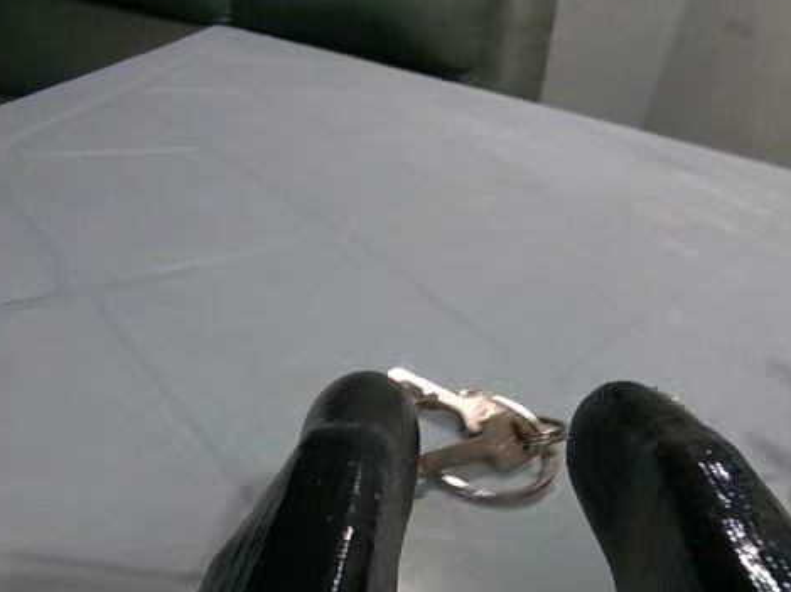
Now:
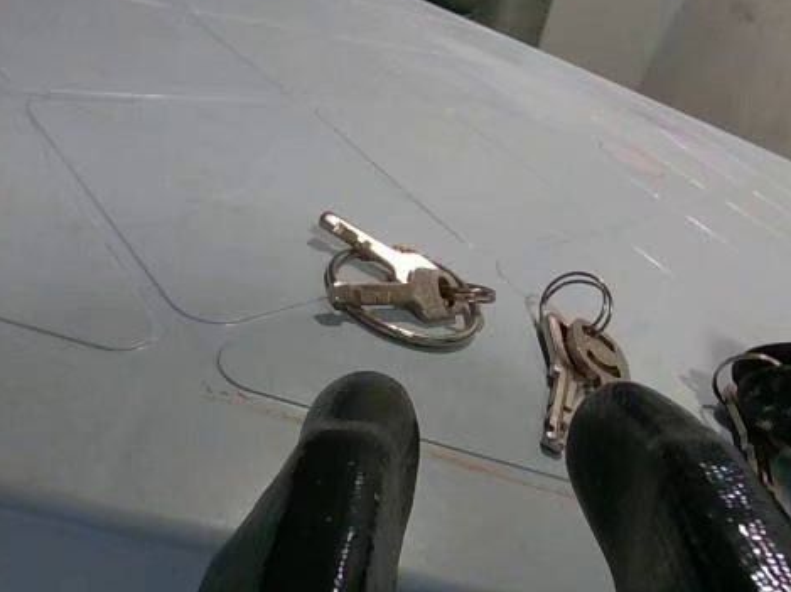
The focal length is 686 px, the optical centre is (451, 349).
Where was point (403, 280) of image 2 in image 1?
[476, 430]
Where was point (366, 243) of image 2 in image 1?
[433, 395]
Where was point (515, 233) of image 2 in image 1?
[566, 338]
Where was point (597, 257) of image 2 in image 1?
[648, 346]
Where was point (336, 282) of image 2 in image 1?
hidden
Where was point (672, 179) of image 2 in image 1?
[702, 230]
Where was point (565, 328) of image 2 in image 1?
hidden
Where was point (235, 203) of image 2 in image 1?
[300, 369]
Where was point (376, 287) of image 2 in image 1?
[455, 447]
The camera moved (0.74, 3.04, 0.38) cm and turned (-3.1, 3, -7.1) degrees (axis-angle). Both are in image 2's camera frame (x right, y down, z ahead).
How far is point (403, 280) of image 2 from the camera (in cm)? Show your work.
In image 1: (476, 430)
Lens distortion: small
Corrected for the turn = (476, 430) rotated by (3.1, -3, 7.1) degrees = (432, 393)
Parallax in y = 393 − 280 = 113 px
Pixels from centre = 393 − 349 = 44 px
Depth = (focal length × move down − pixels from centre × move ahead) / parallax = (686 × 3.04 − 44 × 0.38) / 113 = (2085.44 − 16.72) / 113 = 2068.72 / 113 = 18.3 cm
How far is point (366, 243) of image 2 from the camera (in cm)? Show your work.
In image 1: (433, 395)
Lens distortion: small
Corrected for the turn = (433, 395) rotated by (3.1, -3, 7.1) degrees = (394, 353)
Parallax in y = 353 − 243 = 110 px
Pixels from centre = 353 − 349 = 4 px
Depth = (focal length × move down − pixels from centre × move ahead) / parallax = (686 × 3.04 − 4 × 0.38) / 110 = (2085.44 − 1.52) / 110 = 2083.92 / 110 = 18.9 cm
